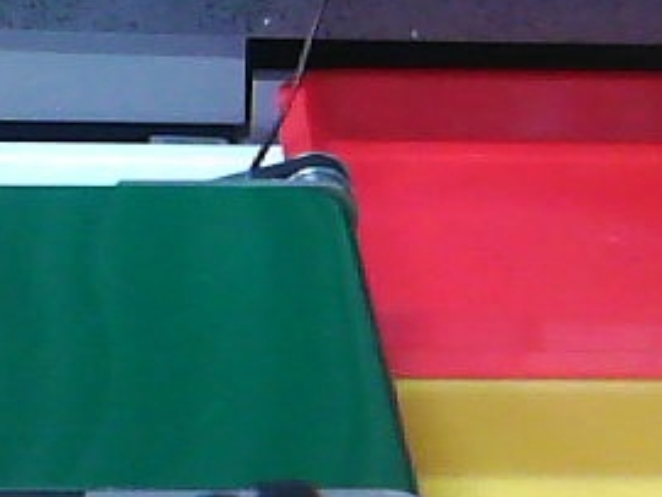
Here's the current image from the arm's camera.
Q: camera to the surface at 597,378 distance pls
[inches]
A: 14.9 inches.
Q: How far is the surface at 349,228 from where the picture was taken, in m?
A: 0.378 meters.
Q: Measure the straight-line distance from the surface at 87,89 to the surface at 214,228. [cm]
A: 23.3 centimeters.
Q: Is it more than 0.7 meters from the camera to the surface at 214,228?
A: No.
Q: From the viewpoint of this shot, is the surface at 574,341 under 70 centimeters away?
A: Yes.
